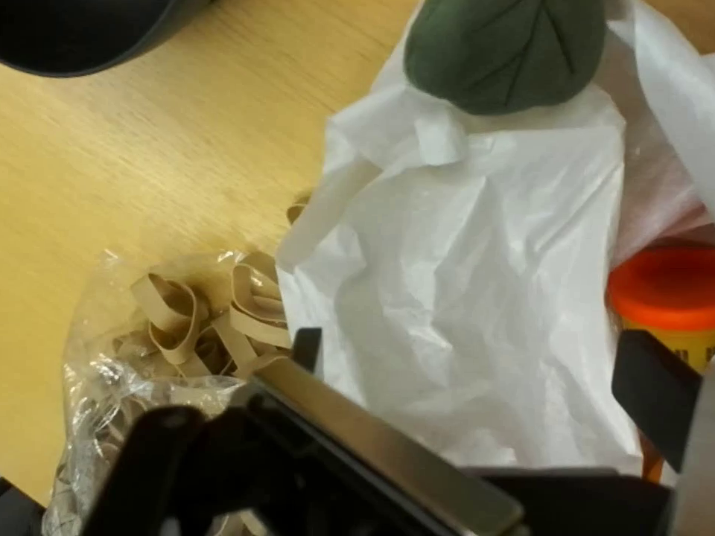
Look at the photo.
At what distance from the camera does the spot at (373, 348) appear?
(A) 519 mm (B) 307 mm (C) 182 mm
(C) 182 mm
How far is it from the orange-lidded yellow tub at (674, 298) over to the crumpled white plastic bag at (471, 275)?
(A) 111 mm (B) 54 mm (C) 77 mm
(C) 77 mm
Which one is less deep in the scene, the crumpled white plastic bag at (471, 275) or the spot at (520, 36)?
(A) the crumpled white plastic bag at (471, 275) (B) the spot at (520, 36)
(B) the spot at (520, 36)
